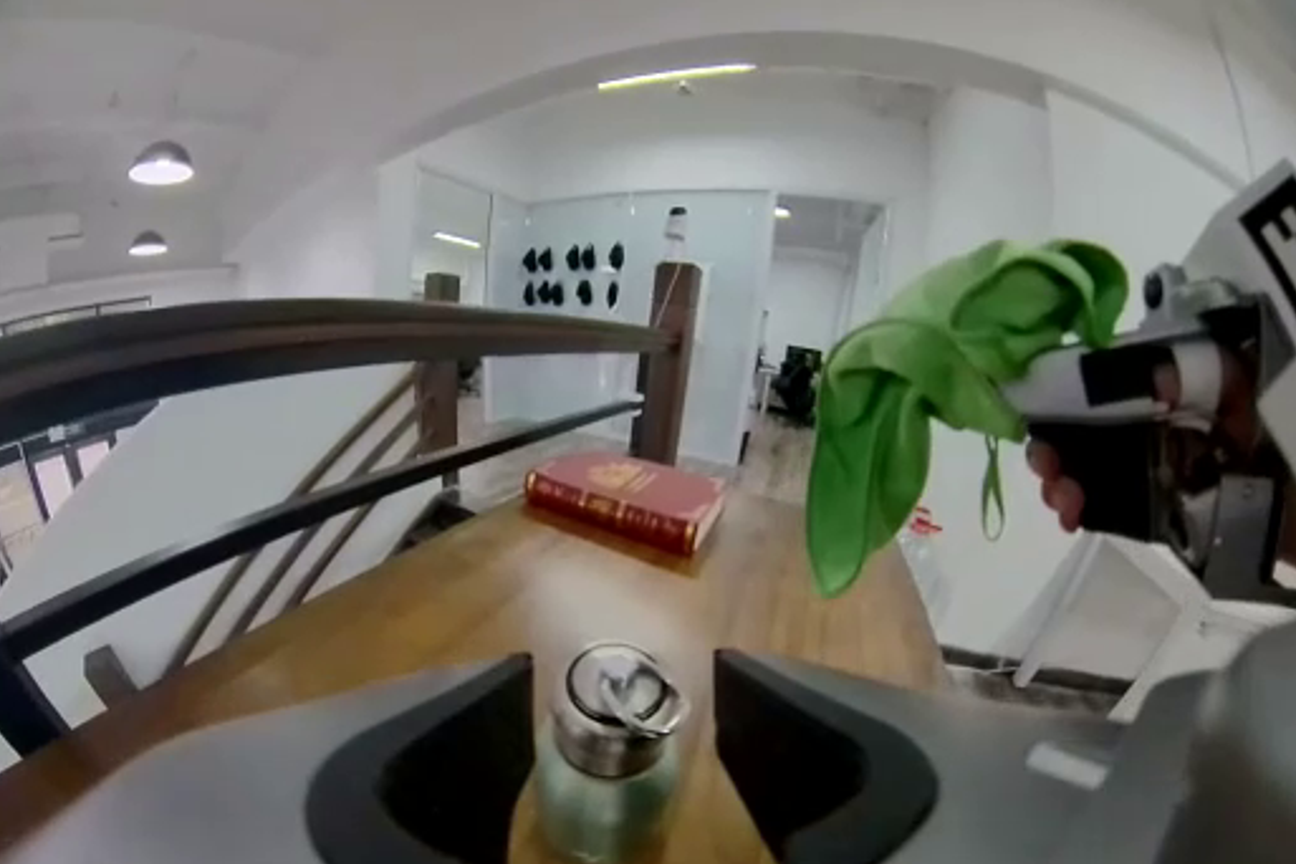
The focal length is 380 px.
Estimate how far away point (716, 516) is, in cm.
54.6
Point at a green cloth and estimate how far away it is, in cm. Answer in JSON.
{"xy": [963, 332], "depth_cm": 11.6}
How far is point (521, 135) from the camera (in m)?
2.709
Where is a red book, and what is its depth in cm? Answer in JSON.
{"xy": [650, 501], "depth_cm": 49.8}
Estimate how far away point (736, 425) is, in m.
3.232
